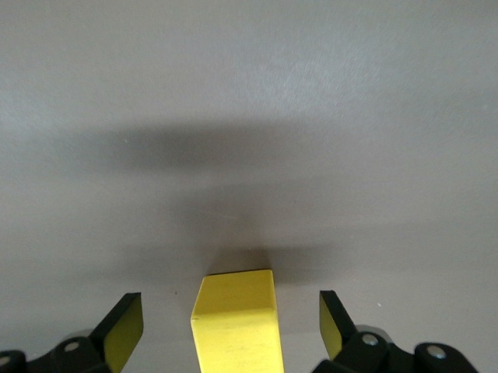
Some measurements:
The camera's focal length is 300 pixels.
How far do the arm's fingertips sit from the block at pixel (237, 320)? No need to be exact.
Around 2 cm.
